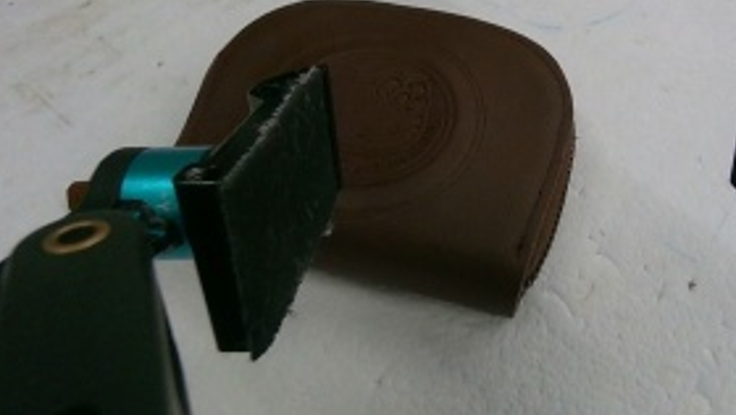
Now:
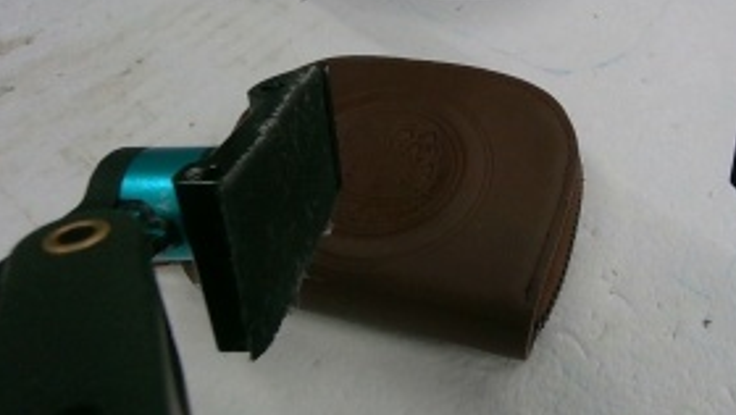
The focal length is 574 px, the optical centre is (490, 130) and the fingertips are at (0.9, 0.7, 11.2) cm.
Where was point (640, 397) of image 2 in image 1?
[624, 357]
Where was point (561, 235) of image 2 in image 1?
[552, 193]
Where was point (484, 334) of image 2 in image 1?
[471, 292]
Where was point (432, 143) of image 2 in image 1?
[422, 93]
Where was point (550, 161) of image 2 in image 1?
[544, 118]
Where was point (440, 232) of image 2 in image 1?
[429, 186]
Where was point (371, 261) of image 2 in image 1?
[357, 213]
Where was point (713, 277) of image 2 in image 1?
[700, 240]
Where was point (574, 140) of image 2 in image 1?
[569, 97]
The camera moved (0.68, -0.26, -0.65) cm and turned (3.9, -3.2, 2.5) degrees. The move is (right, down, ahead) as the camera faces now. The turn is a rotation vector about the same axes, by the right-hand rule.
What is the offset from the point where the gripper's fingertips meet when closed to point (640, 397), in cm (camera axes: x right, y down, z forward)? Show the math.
Same point in image 1: (624, 357)
Lens distortion: small
Corrected for the turn = (624, 357) rotated by (-3.9, 3.2, -2.5) degrees = (674, 400)
Parallax in x = 674 − 640 = 34 px
Pixels from centre = 674 − 490 = 184 px
Depth = (focal length × move right − pixels from centre × move ahead) ÷ parallax = (574 × 0.68 − 184 × (-0.65)) ÷ 34 = (390.32 − (-119.6)) ÷ 34 = 509.92 ÷ 34 = 15.0 cm
Right of the camera = (x − centre x) × depth ÷ focal length = (640 − 490) × 15.0 ÷ 574 = 3.9 cm
Down from the camera = (y − centre y) × depth ÷ focal length = (397 − 130) × 15.0 ÷ 574 = 7.0 cm
From the fingertips = (right, down, depth) − fingertips = (3.9, 7.0, 15.0) − (0.9, 0.7, 11.2) = (3.0, 6.3, 3.8) cm
Between the fingers? no
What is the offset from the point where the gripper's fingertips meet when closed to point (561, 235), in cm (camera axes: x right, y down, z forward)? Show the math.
Same point in image 1: (552, 193)
Lens distortion: small
Corrected for the turn = (552, 193) rotated by (-3.9, 3.2, -2.5) degrees = (589, 230)
Parallax in x = 589 − 561 = 28 px
Pixels from centre = 589 − 490 = 99 px
Depth = (focal length × move right − pixels from centre × move ahead) ÷ parallax = (574 × 0.68 − 99 × (-0.65)) ÷ 28 = (390.32 − (-64.35)) ÷ 28 = 454.67 ÷ 28 = 16.2 cm
Right of the camera = (x − centre x) × depth ÷ focal length = (561 − 490) × 16.2 ÷ 574 = 2.0 cm
Down from the camera = (y − centre y) × depth ÷ focal length = (235 − 130) × 16.2 ÷ 574 = 3.0 cm
From the fingertips = (right, down, depth) − fingertips = (2.0, 3.0, 16.2) − (0.9, 0.7, 11.2) = (1.1, 2.3, 5.0) cm
Between the fingers? no
